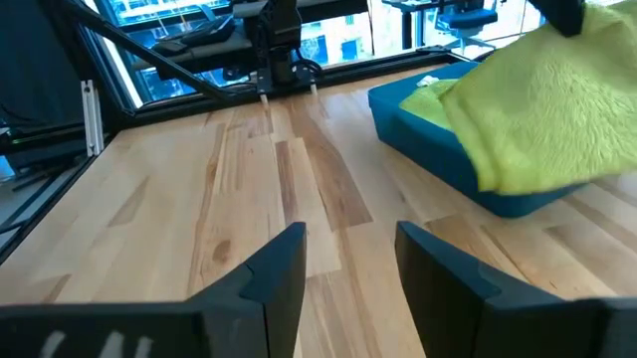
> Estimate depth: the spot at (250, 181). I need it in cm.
42.1 cm
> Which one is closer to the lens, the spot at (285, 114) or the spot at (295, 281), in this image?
the spot at (295, 281)
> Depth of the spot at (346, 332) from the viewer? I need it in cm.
22.8 cm
